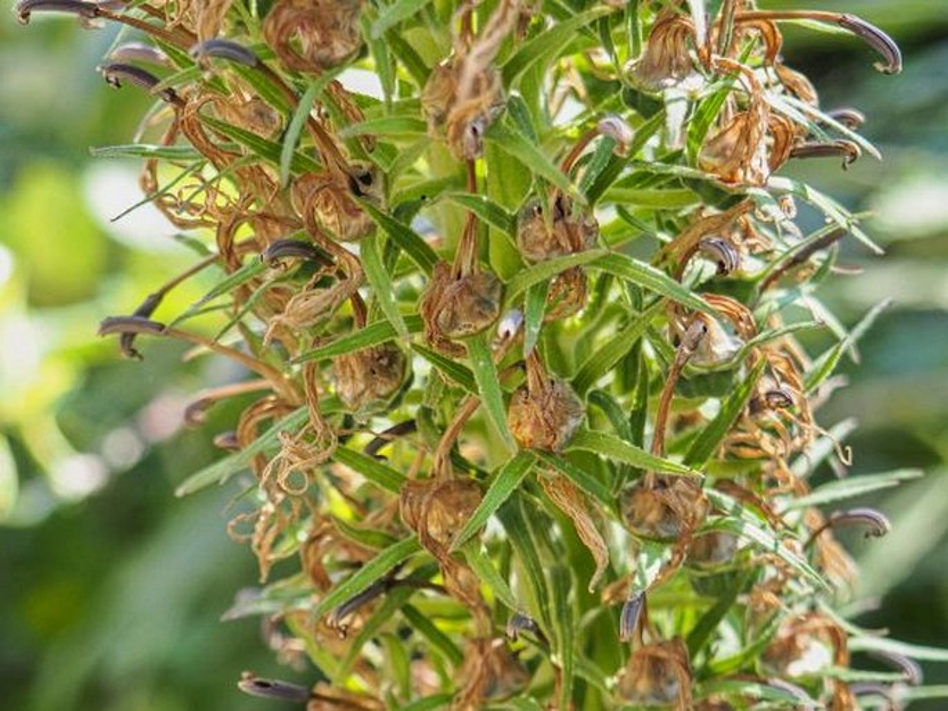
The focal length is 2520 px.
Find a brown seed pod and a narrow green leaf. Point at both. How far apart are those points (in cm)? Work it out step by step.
Brown seed pod: pixel (544, 410), depth ≈ 36.3 cm
Narrow green leaf: pixel (626, 453), depth ≈ 35.8 cm
Gap across the image ≈ 1.3 cm
Depth gap = 36.3 − 35.8 = 0.5 cm
Distance = √(gap across the image² + depth gap²) = √(1.3² + 0.5²) = 1.4 cm
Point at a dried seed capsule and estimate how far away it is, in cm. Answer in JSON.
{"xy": [462, 108], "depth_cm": 33.8}
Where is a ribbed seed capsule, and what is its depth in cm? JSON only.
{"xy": [370, 376], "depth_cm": 37.3}
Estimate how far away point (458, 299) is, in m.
0.36
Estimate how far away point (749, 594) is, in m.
0.41
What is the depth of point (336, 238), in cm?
36.3
